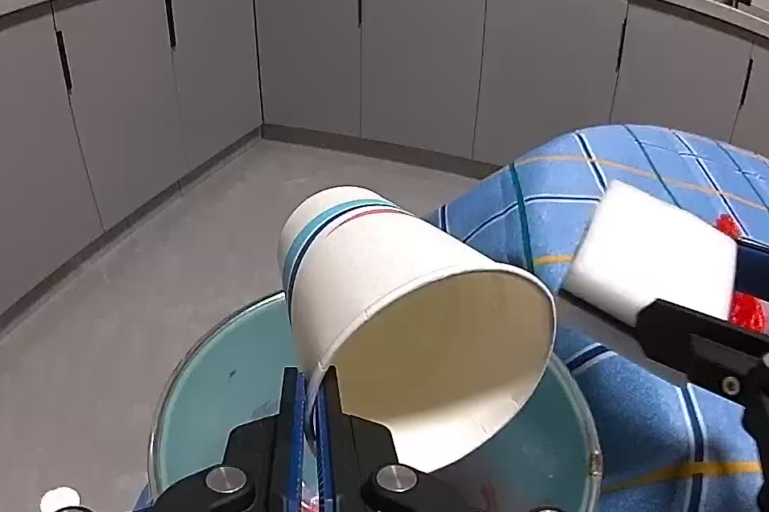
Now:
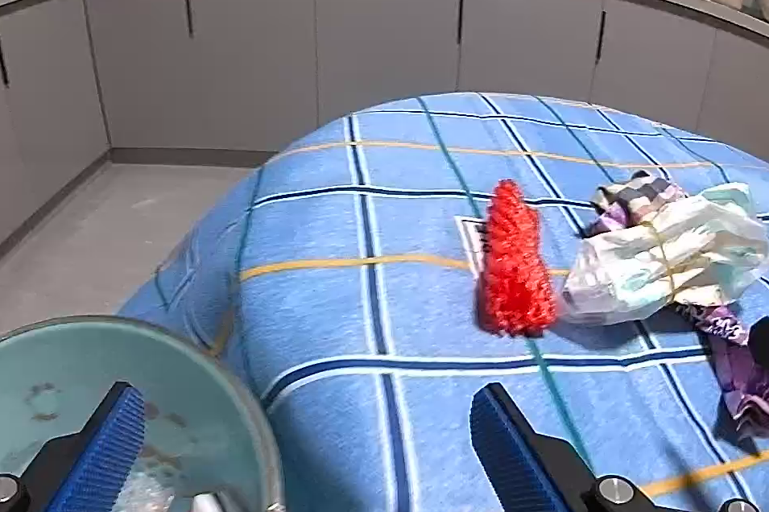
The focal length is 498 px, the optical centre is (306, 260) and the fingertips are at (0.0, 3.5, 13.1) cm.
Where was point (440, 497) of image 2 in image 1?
[721, 444]
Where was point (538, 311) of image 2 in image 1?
[756, 321]
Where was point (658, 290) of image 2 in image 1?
out of view
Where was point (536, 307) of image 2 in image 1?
[755, 318]
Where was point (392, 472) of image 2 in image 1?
[689, 422]
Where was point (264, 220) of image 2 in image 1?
[540, 215]
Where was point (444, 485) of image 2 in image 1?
[720, 436]
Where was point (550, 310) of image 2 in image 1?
[763, 322]
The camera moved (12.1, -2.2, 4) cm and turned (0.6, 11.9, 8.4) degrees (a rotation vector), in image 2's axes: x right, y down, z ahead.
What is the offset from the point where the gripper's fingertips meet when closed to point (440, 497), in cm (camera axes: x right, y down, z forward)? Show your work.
Match in image 1: (721, 444)
Lens distortion: too large to triangulate
Depth by eye ≈ 16.0 cm
Right of the camera ≈ 4.8 cm
Down from the camera ≈ 8.6 cm
From the fingertips = (right, down, depth) - fingertips = (4.8, 8.6, 16.0) - (0.0, 3.5, 13.1) = (4.8, 5.1, 2.9) cm
Between the fingers? no
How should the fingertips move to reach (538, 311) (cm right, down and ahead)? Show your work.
Match in image 1: (756, 321)
Lens distortion: too large to triangulate
Depth by eye ≈ 23.0 cm
Right of the camera ≈ 11.7 cm
Down from the camera ≈ 2.6 cm
From the fingertips = (right, down, depth) - fingertips = (11.7, 2.6, 23.0) - (0.0, 3.5, 13.1) = (11.7, -0.9, 9.9) cm
Between the fingers? no
